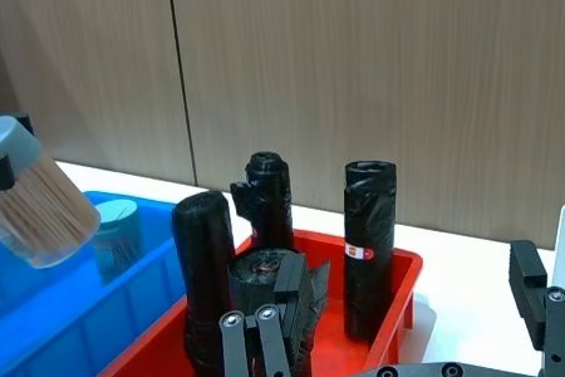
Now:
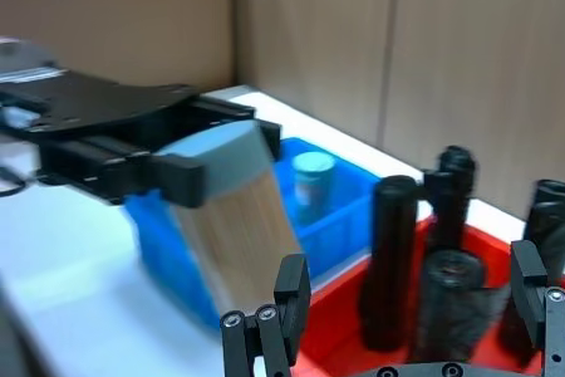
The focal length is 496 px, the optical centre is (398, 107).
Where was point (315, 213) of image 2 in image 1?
[123, 266]
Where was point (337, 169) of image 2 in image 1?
[141, 211]
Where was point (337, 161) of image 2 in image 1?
[140, 203]
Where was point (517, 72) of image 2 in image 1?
[317, 71]
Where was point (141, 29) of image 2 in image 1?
out of view
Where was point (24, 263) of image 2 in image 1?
out of view
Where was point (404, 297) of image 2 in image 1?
hidden
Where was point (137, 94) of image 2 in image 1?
out of view
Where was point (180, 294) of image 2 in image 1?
out of view
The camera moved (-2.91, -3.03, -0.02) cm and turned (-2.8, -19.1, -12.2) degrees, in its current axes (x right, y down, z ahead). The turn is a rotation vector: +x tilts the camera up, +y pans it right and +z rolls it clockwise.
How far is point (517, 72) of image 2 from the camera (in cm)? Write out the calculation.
Match in image 1: (317, 71)
Lens distortion: small
Without the rotation = (317, 71) rotated by (2.8, 19.1, 12.2) degrees = (495, 48)
Parallax in y = 48 - 72 = -24 px
Pixels from centre = 48 - 107 = -59 px
Depth = (focal length × move down - pixels from centre × move ahead) / parallax = (496 × (-3.03) - (-59) × (-0.02)) / (-24) = (-1502.88 - 1.18) / (-24) = -1504.06 / (-24) = 62.7 cm
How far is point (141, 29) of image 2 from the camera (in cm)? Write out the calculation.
Match in image 1: out of view, so can't triangulate
Depth by eye ≈ 82.7 cm
